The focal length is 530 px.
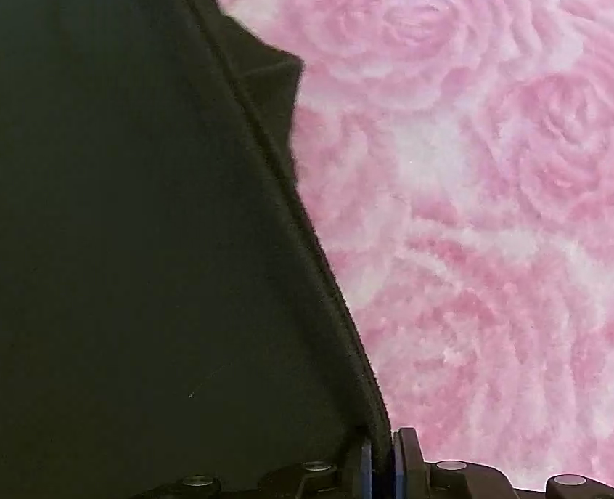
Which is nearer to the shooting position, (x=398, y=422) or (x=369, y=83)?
(x=398, y=422)

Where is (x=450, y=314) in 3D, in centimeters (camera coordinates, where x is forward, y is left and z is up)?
(20.5, -5.6, -2.5)

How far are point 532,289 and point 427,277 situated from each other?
0.05 metres

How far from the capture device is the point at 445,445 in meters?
0.19

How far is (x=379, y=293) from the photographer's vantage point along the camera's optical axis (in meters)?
0.21

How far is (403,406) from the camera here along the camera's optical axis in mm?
192

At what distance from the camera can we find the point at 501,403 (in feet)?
0.64

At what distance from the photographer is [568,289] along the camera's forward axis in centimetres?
21.2

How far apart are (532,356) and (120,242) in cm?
16.1

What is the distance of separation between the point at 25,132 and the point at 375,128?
0.14 m

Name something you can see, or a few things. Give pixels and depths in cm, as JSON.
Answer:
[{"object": "dark T-shirt", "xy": [23, 214], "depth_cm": 15.9}, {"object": "rose-print bedspread", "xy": [567, 185], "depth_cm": 22.9}]

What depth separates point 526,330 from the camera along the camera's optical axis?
0.672 feet

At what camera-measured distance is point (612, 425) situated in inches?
7.59

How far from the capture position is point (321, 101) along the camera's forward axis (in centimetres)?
23.4

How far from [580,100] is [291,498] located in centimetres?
25.1

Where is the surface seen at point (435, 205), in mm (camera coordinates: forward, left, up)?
(220, -53, 19)

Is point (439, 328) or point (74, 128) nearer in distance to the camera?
point (74, 128)
